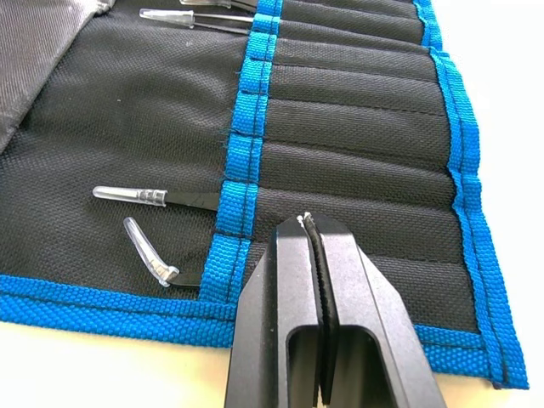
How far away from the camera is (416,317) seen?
0.095 metres

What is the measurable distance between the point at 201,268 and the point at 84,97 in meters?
0.084

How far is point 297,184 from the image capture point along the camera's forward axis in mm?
115

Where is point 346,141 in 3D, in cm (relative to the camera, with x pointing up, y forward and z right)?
(2.2, 12.3, 2.7)

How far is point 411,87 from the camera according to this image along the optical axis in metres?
0.137

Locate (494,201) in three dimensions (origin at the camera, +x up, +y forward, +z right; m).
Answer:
(0.000, 0.119, 0.080)

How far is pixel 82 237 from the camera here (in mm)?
101

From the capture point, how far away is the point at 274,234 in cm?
8.6

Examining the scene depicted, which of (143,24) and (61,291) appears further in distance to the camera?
(143,24)

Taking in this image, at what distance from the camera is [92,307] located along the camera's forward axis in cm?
9.3

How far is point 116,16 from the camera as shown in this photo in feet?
0.501

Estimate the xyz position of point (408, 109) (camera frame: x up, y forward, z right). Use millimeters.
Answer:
(37, 131, 54)

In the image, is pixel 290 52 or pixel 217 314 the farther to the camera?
pixel 290 52

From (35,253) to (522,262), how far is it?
0.504 ft

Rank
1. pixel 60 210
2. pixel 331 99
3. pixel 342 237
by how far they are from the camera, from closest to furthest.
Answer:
pixel 342 237 < pixel 60 210 < pixel 331 99

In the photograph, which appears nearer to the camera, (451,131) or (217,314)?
(217,314)

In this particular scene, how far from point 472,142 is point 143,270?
124 millimetres

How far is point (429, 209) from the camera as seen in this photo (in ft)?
0.375

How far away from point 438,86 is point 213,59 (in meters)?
0.096

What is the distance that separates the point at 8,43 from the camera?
133 mm

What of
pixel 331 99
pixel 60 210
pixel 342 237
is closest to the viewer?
pixel 342 237

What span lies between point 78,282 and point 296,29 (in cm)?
13.6

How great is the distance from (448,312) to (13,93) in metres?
0.170
